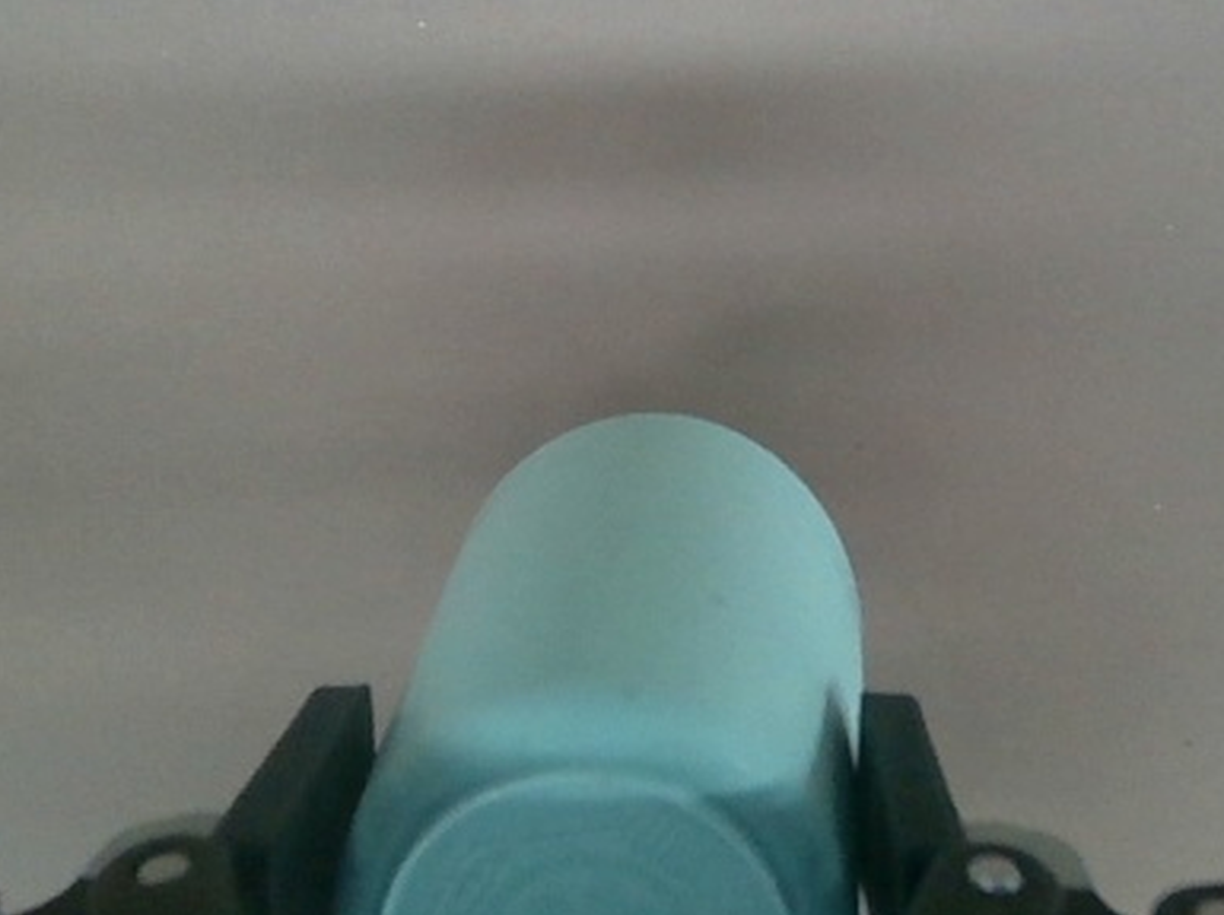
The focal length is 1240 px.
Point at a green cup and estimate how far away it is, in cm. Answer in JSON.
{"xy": [602, 856], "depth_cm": 12.1}
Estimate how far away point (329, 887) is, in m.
0.134
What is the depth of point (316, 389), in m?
0.354
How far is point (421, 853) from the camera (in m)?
0.120
